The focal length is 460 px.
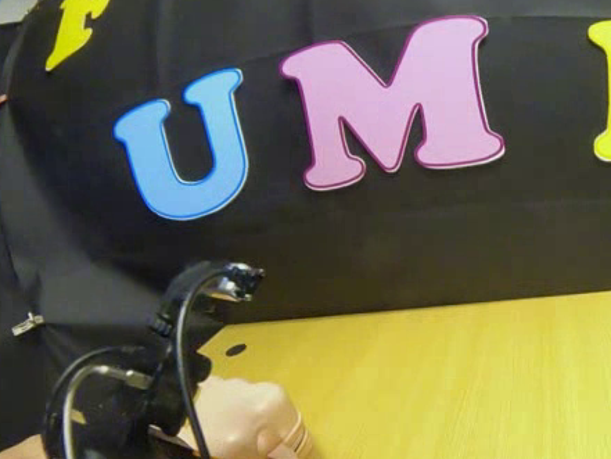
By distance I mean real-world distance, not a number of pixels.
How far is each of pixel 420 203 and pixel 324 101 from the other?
0.897 feet

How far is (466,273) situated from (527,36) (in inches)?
20.31

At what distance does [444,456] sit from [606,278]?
20.35 inches

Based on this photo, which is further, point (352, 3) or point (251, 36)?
point (251, 36)

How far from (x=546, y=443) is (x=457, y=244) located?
457mm

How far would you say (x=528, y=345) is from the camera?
2.023ft

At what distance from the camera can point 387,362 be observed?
72.4 centimetres

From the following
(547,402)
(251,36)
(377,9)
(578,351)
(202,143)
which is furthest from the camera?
(202,143)

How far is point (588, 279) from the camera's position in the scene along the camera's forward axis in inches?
27.52

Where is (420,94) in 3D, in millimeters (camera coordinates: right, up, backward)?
(167, 257, -698)

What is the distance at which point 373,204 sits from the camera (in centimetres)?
80.8

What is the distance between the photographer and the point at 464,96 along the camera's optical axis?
26.40 inches

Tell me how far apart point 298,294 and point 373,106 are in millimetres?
493

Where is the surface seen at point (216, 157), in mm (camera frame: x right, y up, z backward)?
(-186, 162, -861)

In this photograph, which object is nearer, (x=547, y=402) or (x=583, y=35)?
(x=547, y=402)

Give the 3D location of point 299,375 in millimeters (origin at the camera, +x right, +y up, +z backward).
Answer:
(-22, -295, -785)

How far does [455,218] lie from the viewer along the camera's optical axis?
76.1 cm

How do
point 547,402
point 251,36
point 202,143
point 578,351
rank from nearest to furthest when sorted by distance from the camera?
point 547,402 < point 578,351 < point 251,36 < point 202,143

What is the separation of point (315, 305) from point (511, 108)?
0.624m

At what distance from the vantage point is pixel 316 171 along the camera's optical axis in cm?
81.7

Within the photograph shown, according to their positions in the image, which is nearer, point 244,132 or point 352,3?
point 352,3

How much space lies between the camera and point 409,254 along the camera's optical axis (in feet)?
2.734

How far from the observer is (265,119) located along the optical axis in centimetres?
81.4
